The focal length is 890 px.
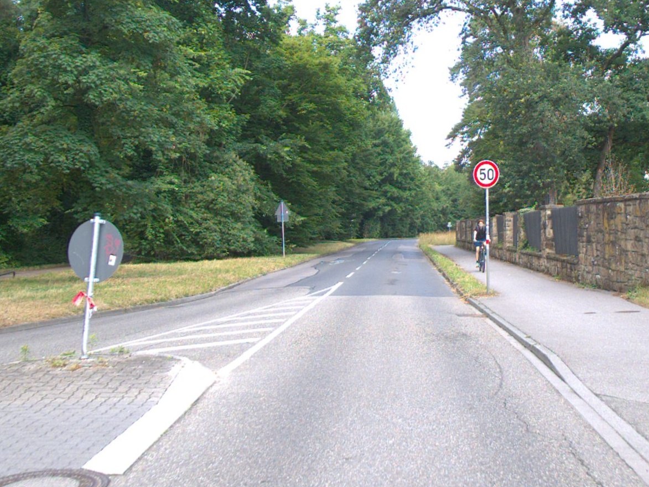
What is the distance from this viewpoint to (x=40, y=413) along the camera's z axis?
7208 mm

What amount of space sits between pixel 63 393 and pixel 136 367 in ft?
2.75

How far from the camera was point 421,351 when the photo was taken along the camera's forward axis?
34.2ft

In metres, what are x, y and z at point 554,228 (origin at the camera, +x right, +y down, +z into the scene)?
(7.04, -0.42, 26.94)

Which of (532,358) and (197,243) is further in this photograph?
(197,243)

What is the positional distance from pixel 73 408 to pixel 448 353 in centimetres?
448

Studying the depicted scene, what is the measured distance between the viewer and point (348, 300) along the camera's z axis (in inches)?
722

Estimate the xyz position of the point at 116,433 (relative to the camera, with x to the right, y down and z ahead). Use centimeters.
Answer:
(-146, 127, 651)

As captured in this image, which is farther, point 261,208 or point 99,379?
point 261,208

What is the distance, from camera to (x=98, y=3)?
26400 mm

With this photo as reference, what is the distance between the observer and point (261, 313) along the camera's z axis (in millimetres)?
16029

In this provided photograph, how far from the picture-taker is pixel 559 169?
4507cm

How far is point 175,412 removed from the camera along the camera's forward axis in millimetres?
7167

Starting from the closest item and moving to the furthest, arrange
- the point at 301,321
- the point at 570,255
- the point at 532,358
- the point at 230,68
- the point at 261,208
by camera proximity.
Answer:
the point at 532,358 < the point at 301,321 < the point at 570,255 < the point at 230,68 < the point at 261,208

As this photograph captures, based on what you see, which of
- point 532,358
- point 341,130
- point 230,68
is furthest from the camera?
point 341,130

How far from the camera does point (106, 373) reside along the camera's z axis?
8.35 m

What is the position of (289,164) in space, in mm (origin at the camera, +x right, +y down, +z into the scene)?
(-1977, -4232, 50236)

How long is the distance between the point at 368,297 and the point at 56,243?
33297 mm

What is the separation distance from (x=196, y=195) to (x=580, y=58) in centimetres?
2098

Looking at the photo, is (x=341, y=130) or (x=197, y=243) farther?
(x=341, y=130)

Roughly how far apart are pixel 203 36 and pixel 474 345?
33366mm

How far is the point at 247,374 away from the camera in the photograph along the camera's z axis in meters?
8.72

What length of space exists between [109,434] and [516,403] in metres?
3.19
